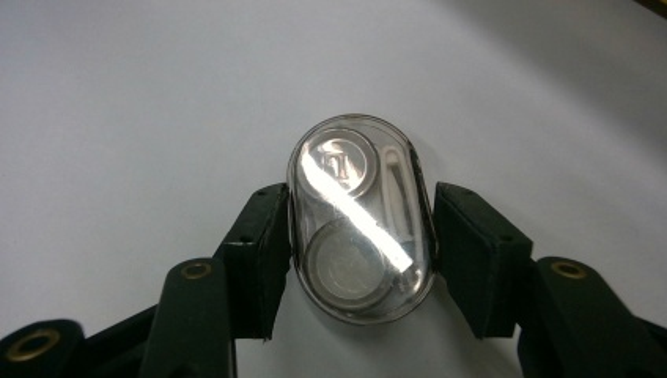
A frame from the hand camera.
depth reading for the white bench near (118, 101): 13.7 centimeters
the point at (490, 88) depth (from camera): 12.7 centimeters
the point at (27, 266) depth estimate: 11.5 centimeters
the point at (106, 270) depth estimate: 11.3 centimeters
the point at (214, 54) depth estimate: 14.2 centimeters
